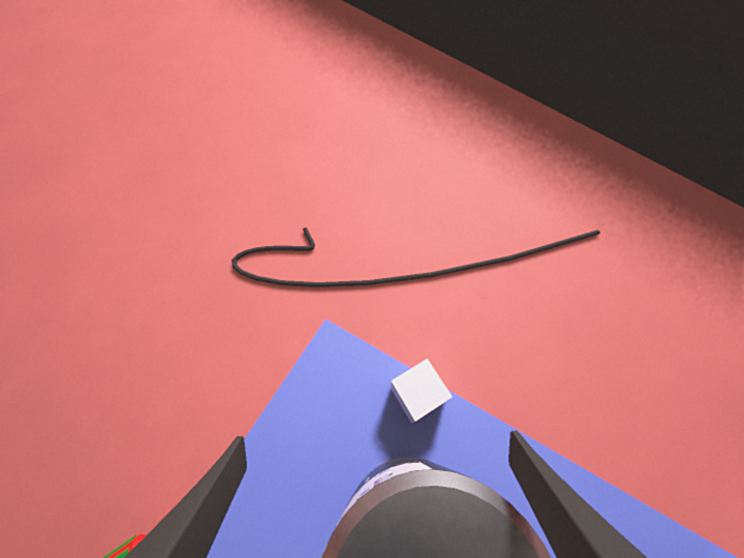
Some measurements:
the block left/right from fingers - 2.6 cm to the right
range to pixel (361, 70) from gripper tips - 37.9 cm
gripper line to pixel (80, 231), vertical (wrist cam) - 6.0 cm up
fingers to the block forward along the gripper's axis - 8.1 cm
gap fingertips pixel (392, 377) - 11.4 cm
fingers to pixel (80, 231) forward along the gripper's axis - 18.7 cm
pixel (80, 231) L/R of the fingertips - left
